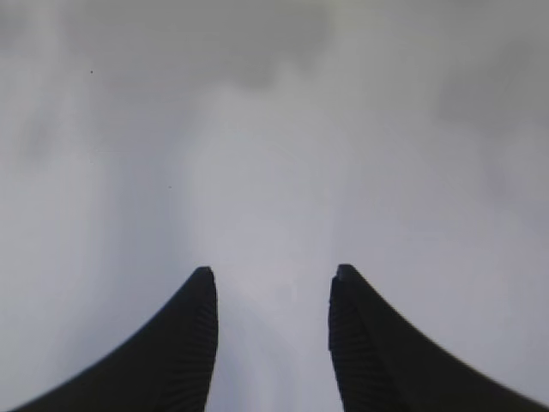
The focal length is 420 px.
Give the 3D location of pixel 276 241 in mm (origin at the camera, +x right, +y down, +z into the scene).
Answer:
(0, 36, 296)

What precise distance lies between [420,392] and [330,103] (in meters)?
0.239

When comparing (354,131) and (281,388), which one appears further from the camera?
(281,388)

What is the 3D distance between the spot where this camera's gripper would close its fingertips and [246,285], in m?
0.184

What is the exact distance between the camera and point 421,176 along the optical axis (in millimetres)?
298

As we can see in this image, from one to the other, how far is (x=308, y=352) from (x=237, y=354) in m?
0.052

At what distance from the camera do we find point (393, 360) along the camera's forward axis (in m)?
0.073

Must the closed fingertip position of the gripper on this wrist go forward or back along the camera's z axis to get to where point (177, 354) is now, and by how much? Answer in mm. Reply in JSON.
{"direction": "back", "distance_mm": 45}

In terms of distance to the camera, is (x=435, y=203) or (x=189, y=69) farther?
(x=435, y=203)

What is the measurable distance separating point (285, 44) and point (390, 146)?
3.92 inches

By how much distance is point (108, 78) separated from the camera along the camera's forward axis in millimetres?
271

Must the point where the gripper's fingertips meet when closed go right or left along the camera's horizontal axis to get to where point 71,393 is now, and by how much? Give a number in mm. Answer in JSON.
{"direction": "left", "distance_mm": 30}

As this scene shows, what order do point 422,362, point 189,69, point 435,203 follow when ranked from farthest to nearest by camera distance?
point 435,203 → point 189,69 → point 422,362

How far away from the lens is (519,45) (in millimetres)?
289

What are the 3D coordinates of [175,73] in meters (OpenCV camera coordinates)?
(-0.065, -0.076, 0.274)

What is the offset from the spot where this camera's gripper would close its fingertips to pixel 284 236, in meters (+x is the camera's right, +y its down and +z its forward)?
(0.007, 0.007, 0.175)

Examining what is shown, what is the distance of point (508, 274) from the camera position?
315 mm

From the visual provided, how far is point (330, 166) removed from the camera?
29.2 centimetres

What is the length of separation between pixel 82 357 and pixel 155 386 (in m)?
0.274

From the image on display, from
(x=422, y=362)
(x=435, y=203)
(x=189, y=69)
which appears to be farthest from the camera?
(x=435, y=203)

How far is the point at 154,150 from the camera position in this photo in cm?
28.0

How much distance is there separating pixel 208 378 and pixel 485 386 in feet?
0.217

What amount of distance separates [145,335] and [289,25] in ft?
0.780

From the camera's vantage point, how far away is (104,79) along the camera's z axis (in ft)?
0.889

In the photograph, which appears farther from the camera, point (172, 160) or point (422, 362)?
point (172, 160)

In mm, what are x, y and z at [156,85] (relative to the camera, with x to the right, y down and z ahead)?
(-78, -68, 274)

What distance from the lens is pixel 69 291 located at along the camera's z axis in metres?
0.290
